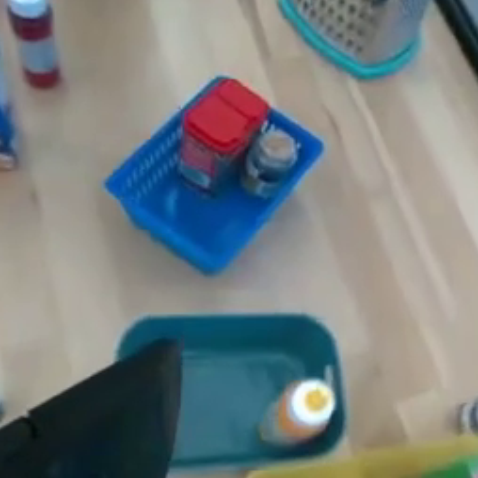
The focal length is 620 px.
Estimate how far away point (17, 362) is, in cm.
44.9
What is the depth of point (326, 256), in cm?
54.5
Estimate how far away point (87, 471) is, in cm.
6.9
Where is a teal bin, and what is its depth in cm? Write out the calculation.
Position in the image: (253, 352)
Edge pixels: (231, 315), (231, 467)
Size in pixels = 467 - 315 = 152 px
Physical size: about 11.0 cm
Distance = focal length * physical size / size in pixels = 620 * 11.0 / 152 = 44.9 cm
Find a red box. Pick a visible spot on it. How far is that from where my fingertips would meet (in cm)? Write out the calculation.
Where the fingertips would meet: at (358, 370), depth: about 10.9 cm
Red box: at (228, 113), depth: about 48.2 cm
Forward = object depth - fingertip depth = 48.2 - 10.9 = 37.3 cm
Right of the fingertips: about -6.5 cm
Down from the fingertips: about -13.8 cm
Total distance = sqrt(forward^2 + right^2 + down^2) = sqrt(37.3^2 + (-6.5)^2 + (-13.8)^2) = 40.3 cm
